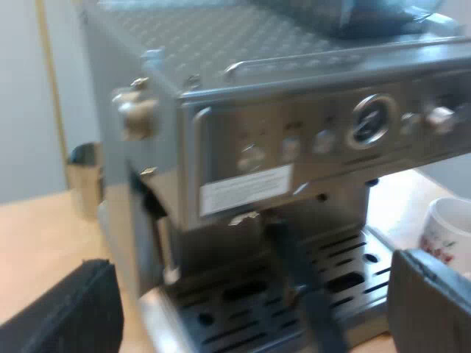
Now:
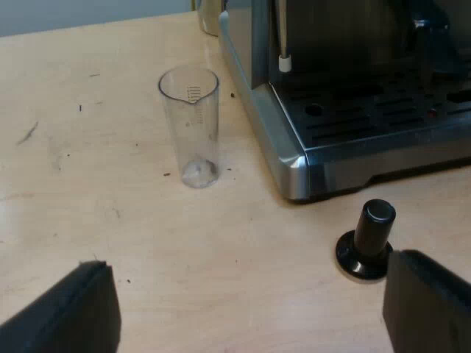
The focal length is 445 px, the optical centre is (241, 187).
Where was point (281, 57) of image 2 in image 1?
[169, 269]
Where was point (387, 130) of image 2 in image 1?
[278, 335]
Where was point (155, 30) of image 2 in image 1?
[26, 217]
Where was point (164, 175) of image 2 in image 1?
out of view
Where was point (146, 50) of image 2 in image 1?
[16, 243]
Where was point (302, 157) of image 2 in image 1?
out of view
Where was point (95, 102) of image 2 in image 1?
out of view
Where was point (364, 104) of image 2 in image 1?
[253, 304]
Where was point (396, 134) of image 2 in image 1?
[286, 338]
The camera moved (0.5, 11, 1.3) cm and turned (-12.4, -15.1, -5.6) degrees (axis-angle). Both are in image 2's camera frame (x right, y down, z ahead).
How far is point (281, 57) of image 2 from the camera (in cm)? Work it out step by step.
In image 1: (169, 269)
Lens distortion: small
Without the rotation = (169, 269) rotated by (12.4, 15.1, 5.6) degrees = (285, 170)
Disparity in y = 170 - 57 = 113 px
Pixels from centre = 170 - 187 = -17 px
Depth = (focal length * move down - pixels from centre * move ahead) / disparity = (445 * 11 - (-17) * 1.3) / 113 = (4895 - (-22.1)) / 113 = 4917.1 / 113 = 43.5 cm
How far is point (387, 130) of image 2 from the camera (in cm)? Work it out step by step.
In image 1: (278, 335)
Lens distortion: small
Without the rotation = (278, 335) rotated by (12.4, 15.1, 5.6) degrees = (387, 247)
Disparity in y = 247 - 130 = 117 px
Pixels from centre = 247 - 187 = 60 px
Depth = (focal length * move down - pixels from centre * move ahead) / disparity = (445 * 11 - 60 * 1.3) / 117 = (4895 - 78) / 117 = 4817 / 117 = 41.2 cm
